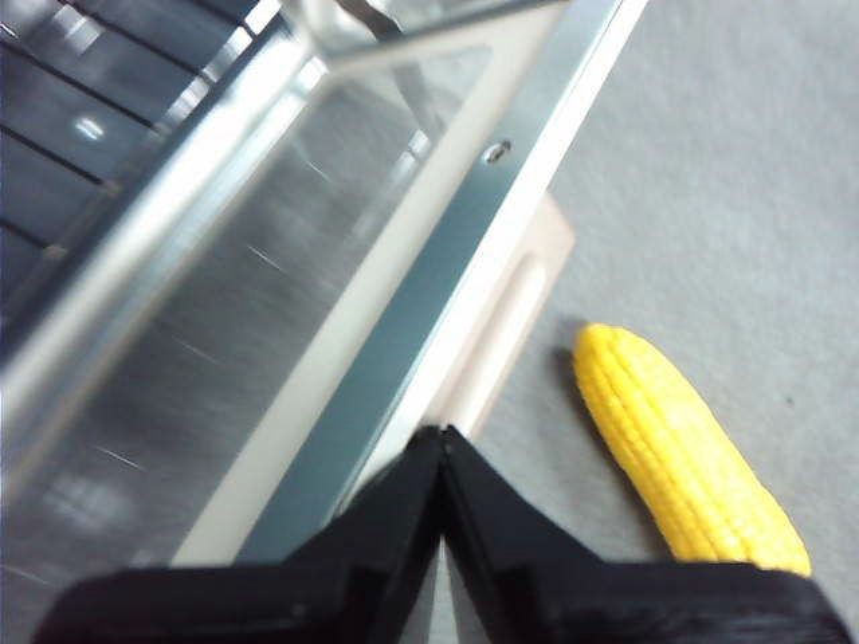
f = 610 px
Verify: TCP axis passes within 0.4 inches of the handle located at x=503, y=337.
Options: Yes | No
No
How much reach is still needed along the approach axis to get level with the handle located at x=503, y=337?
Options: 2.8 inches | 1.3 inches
1.3 inches
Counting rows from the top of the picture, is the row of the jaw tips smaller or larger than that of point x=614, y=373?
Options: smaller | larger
larger
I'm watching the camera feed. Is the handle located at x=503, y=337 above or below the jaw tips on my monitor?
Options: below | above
above
